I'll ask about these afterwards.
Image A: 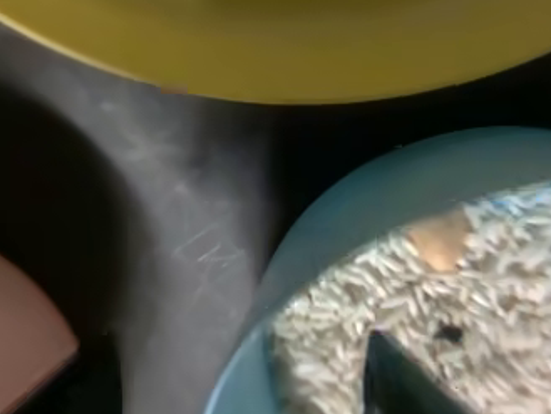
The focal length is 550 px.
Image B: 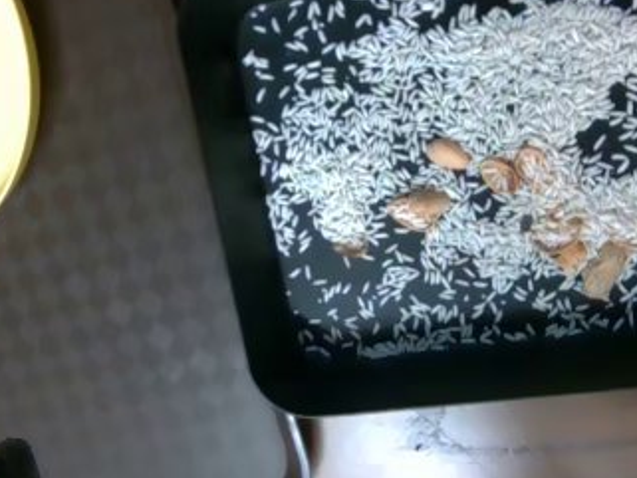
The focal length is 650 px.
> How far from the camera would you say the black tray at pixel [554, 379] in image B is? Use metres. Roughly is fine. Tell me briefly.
It's about 0.27 m away.
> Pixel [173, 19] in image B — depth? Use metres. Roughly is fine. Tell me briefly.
Looks like 0.29 m.
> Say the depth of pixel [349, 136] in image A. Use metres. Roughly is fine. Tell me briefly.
Around 0.12 m.
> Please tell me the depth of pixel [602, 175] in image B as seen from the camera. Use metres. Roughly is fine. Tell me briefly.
About 0.26 m.
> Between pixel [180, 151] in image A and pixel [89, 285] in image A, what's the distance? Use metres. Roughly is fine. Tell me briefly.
It's about 0.05 m.
